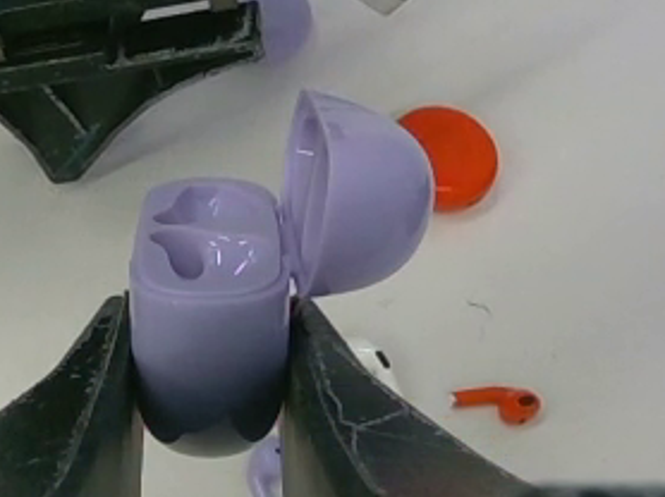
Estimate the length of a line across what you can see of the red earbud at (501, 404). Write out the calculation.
Actual size ≈ 3.2 cm
Opposite edges: (452, 397), (540, 410)
Size in pixels = sqrt((540 - 452)^2 + (410 - 397)^2) = 89 px
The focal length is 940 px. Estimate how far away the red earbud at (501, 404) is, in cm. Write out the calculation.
Distance = focal length * actual size / size in pixels = 940 * 3.2 / 89 = 33.8 cm
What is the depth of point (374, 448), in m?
0.086
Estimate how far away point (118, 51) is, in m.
0.314
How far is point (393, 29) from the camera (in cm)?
45.4
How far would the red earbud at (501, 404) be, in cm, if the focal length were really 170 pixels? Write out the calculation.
Distance = focal length * actual size / size in pixels = 170 * 3.2 / 89 = 6.1 cm
